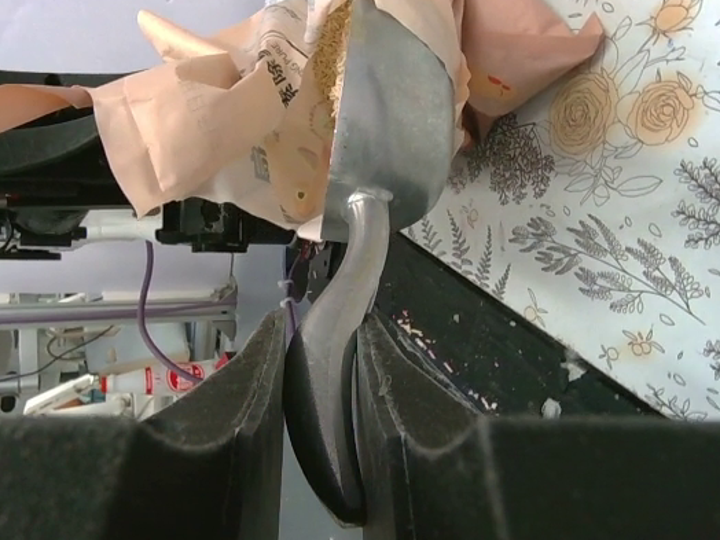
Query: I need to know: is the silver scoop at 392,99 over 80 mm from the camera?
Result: Yes
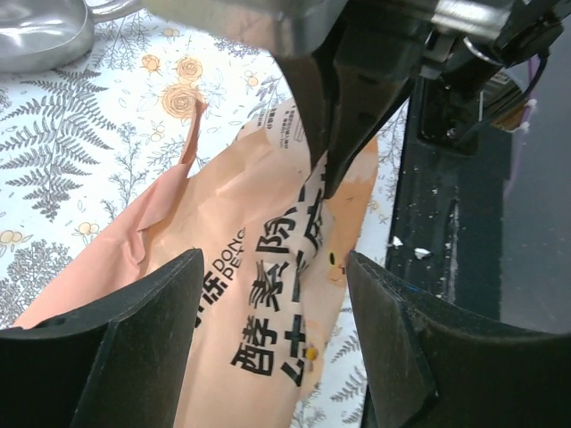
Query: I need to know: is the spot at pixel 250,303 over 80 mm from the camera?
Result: Yes
